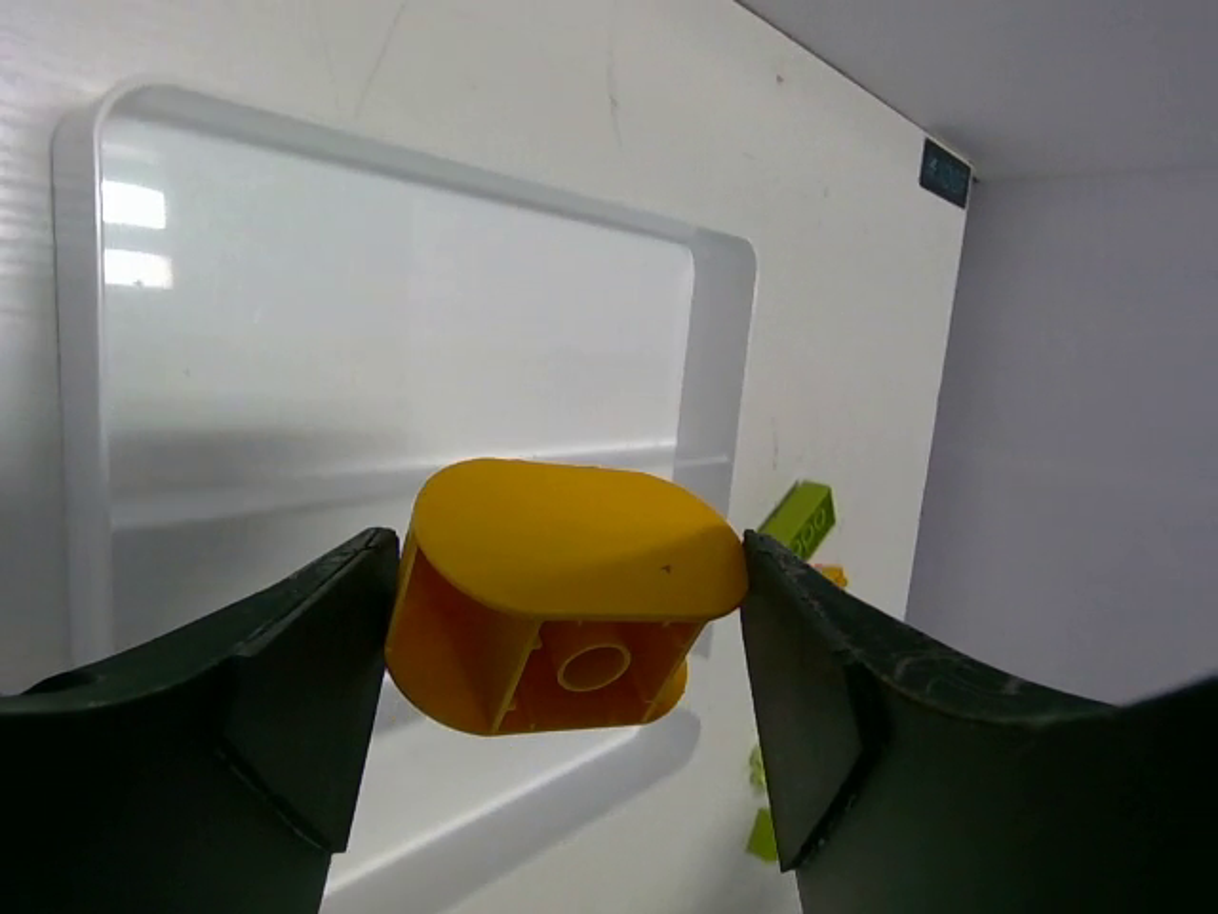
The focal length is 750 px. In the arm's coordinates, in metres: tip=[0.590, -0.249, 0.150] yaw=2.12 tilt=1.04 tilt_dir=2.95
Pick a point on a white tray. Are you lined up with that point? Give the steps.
White tray: pixel (314, 315)
Where the gripper would land, going straight down: (567, 548)
Error right in the picture ~ 0.015 m (measured parallel to the ground, though from here the point appears left of the landing spot)
Error up in the picture ~ 0.046 m
Picture right, in the arm's axes = (cos(yaw), sin(yaw)) = (cos(2.12), sin(2.12)) = (-0.522, 0.853)
Picture up, in the arm's axes = (-sin(yaw), cos(yaw)) = (-0.853, -0.522)
Move = error right * picture right + error up * picture up = 0.015 * (-0.522, 0.853) + 0.046 * (-0.853, -0.522) = (-0.047, -0.011) m
Goal = tip + move = (0.590, -0.249) + (-0.047, -0.011) = (0.543, -0.260) m
Distance to move = sqrt((-0.047)**2 + (-0.011)**2) = 0.048 m
Lined up (within 0.02 m)? 0.048 >= 0.02, so no
